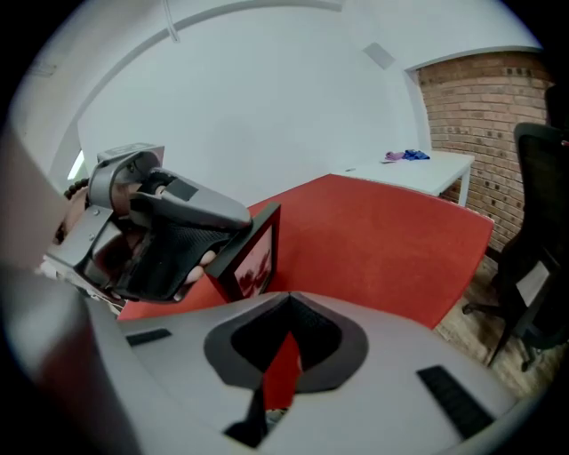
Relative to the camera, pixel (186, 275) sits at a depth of 4 in.
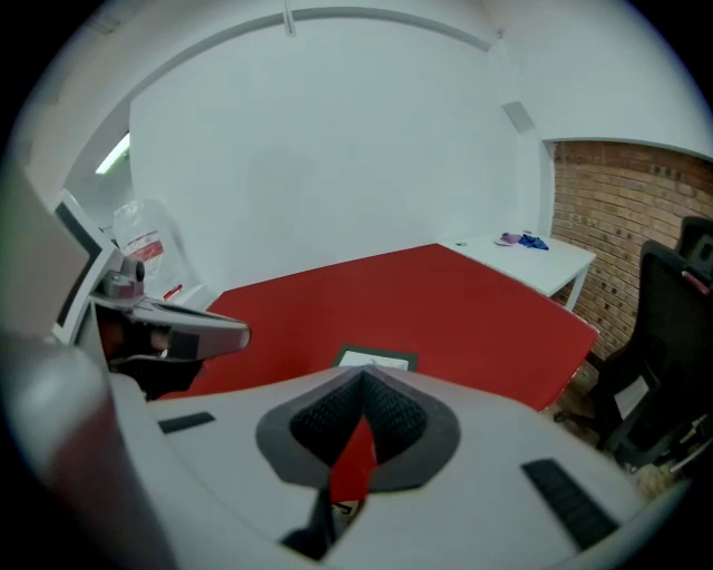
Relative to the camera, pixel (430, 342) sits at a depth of 13 in.
